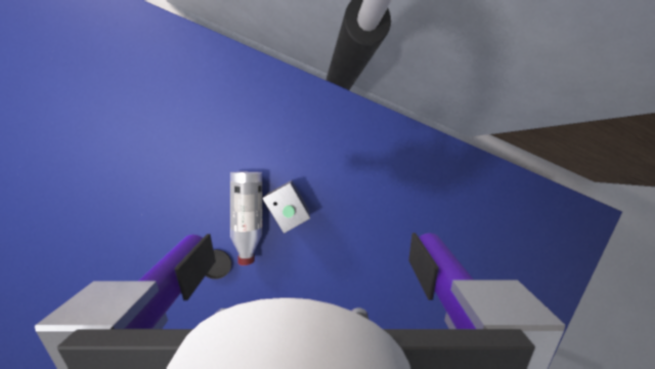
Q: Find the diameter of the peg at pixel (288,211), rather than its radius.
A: 20 mm
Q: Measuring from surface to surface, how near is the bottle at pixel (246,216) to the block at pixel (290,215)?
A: 9 mm
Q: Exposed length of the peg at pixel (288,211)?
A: 9 mm
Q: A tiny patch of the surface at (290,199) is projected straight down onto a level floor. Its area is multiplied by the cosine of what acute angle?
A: 2 deg
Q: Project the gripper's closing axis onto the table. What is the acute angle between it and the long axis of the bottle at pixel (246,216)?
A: 87 deg
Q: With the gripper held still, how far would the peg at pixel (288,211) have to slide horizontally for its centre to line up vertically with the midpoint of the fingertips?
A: 53 mm
